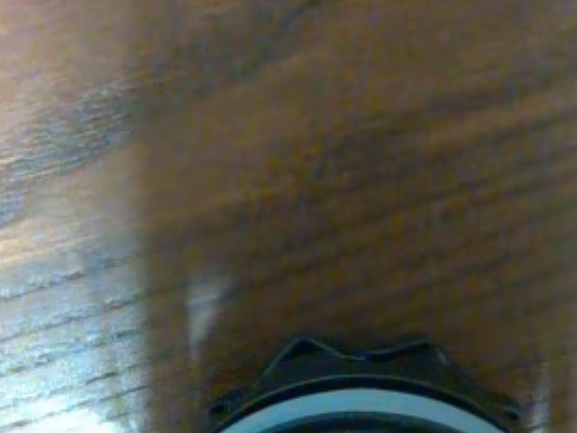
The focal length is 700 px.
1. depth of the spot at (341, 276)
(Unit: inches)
3.7 inches
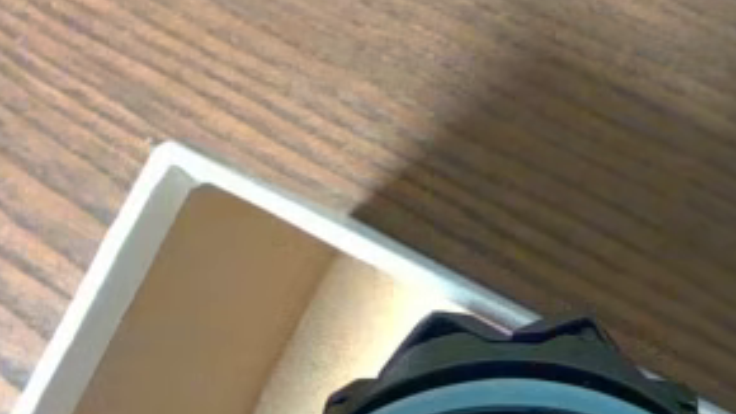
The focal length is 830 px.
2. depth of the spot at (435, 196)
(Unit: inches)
8.4 inches
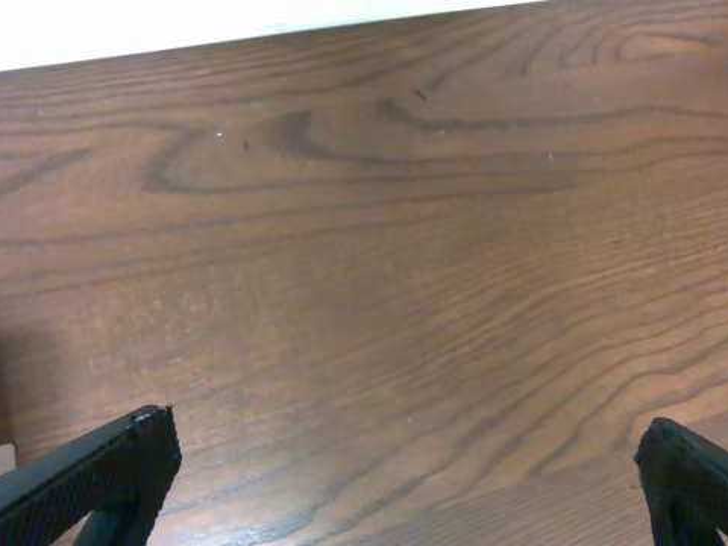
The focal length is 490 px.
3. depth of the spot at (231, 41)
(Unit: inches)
14.3 inches
